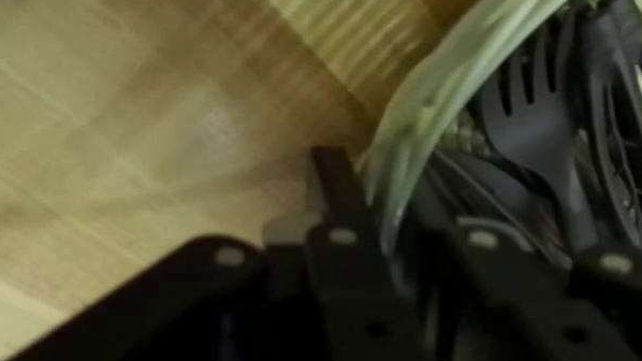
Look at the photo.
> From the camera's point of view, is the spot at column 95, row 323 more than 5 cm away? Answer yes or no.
Yes
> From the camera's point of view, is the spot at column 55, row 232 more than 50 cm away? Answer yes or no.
No
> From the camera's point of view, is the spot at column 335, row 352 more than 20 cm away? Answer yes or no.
No
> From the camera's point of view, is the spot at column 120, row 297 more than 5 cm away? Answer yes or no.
Yes
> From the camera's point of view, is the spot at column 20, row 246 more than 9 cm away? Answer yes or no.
Yes
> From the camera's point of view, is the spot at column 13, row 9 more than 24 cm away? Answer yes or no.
No
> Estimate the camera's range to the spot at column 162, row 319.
Around 10.3 cm
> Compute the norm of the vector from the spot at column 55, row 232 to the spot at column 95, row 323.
Around 11.6 cm
